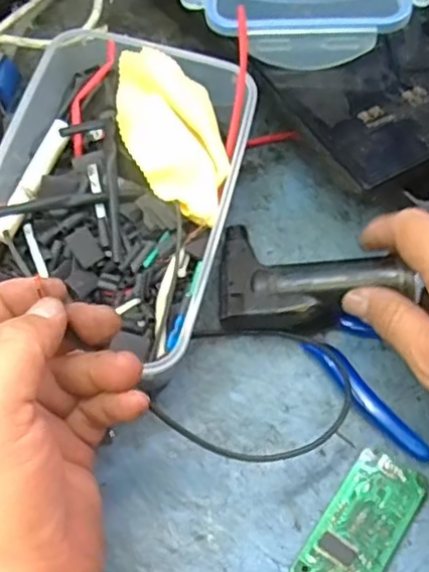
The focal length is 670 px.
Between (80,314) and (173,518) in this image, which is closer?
(80,314)

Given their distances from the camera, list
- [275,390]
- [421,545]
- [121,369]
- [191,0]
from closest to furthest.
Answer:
[121,369], [421,545], [275,390], [191,0]

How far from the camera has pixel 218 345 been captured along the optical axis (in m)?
0.410

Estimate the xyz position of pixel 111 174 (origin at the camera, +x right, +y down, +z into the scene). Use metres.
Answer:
(-0.059, -0.064, 0.386)

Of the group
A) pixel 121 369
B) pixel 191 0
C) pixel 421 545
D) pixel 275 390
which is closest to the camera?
pixel 121 369

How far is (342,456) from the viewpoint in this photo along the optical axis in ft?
1.226

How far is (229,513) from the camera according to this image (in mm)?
360

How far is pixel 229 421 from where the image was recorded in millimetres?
385

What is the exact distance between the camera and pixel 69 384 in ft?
0.976

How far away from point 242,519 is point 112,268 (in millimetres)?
156

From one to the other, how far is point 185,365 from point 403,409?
128 millimetres

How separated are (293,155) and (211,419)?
0.203m

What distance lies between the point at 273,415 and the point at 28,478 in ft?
0.581

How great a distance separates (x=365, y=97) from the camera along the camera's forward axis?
413 millimetres

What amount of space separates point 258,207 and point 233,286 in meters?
0.080

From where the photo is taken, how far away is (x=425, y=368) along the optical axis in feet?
1.087

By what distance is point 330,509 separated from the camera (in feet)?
1.153

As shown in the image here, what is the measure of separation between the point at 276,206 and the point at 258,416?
14.8 cm

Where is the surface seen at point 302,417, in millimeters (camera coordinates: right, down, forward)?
(50, 75, 386)

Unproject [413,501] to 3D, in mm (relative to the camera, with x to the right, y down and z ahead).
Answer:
(104, 112, 351)

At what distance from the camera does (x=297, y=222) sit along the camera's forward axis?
0.451 metres

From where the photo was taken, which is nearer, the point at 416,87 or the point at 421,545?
the point at 421,545
